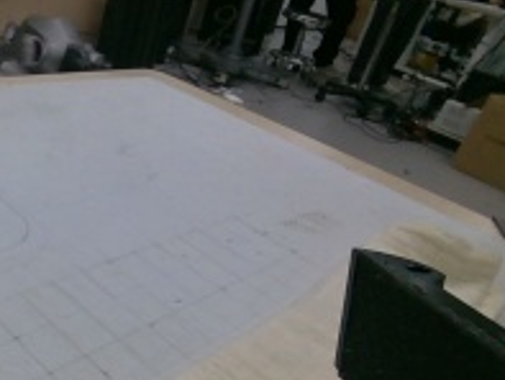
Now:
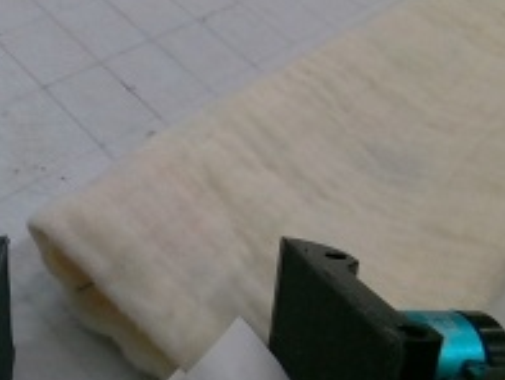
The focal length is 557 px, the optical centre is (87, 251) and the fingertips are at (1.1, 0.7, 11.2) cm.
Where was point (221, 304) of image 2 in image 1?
out of view
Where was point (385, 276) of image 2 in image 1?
out of view
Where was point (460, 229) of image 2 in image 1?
out of view
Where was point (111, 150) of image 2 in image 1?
out of view
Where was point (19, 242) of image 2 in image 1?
out of view
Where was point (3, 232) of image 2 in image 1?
out of view
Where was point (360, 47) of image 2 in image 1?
[248, 348]
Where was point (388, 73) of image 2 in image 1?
[267, 365]
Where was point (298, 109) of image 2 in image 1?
out of view
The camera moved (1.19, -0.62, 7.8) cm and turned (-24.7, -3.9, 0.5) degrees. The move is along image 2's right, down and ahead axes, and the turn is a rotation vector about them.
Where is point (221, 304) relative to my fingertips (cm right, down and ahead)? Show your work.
In image 1: out of view, so can't triangulate
Depth by eye ≈ 10.3 cm
Right of the camera = (x − centre x) × depth ÷ focal length = (221 − 87) × 10.3 ÷ 557 = 2.5 cm
Down from the camera = (y − centre y) × depth ÷ focal length = (304 − 251) × 10.3 ÷ 557 = 1.0 cm
Offset = (right, down, depth) − fingertips = (2.5, 1.0, 10.3) − (1.1, 0.7, 11.2) = (1.4, 0.3, -0.9) cm
If I closed now, would that point be between the fingertips? yes
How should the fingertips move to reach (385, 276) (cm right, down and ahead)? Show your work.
In image 1: out of view, so can't triangulate
Depth by eye ≈ 10.9 cm
Right of the camera = (x − centre x) × depth ÷ focal length = (385 − 87) × 10.9 ÷ 557 = 5.8 cm
Down from the camera = (y − centre y) × depth ÷ focal length = (276 − 251) × 10.9 ÷ 557 = 0.5 cm
Offset = (right, down, depth) − fingertips = (5.8, 0.5, 10.9) − (1.1, 0.7, 11.2) = (4.7, -0.2, -0.3) cm
If I closed now, would that point be between the fingertips? maybe
